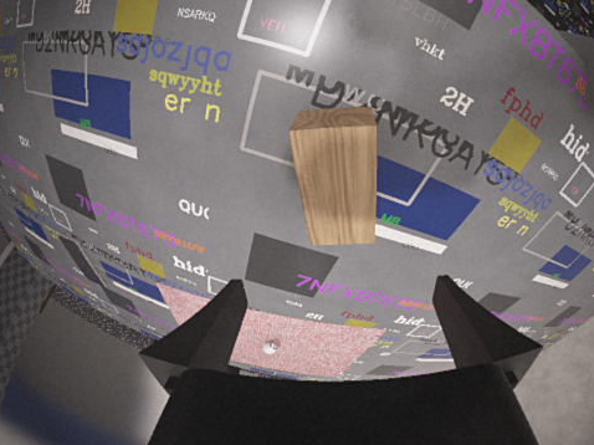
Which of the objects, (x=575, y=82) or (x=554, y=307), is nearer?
(x=575, y=82)

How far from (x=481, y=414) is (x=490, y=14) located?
22.7 centimetres

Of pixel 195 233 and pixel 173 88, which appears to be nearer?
pixel 173 88

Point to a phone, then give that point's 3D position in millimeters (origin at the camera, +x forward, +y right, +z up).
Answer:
(81, 259), at (423, -463, -83)

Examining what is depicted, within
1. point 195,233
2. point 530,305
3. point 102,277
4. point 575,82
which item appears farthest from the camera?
point 102,277

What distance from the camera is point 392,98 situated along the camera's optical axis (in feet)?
0.560

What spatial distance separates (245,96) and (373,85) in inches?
3.91

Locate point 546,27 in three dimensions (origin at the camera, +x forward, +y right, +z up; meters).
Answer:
(0.092, 0.189, 0.154)

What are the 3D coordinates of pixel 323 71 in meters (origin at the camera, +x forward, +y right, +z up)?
(0.166, 0.017, 0.109)

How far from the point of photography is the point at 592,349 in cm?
36.0

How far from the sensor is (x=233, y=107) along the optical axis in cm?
19.5

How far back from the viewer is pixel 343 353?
0.517 meters

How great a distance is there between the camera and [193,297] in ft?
1.398

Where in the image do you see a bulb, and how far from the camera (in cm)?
(271, 346), 48.1 cm

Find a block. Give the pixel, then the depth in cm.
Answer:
(337, 173), 17.5 cm

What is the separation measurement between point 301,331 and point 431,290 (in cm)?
24.5

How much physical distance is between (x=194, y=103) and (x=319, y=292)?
0.918 feet

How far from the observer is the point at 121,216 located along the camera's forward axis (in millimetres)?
314

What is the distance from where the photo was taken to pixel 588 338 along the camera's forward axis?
391 mm

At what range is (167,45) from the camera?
0.532ft
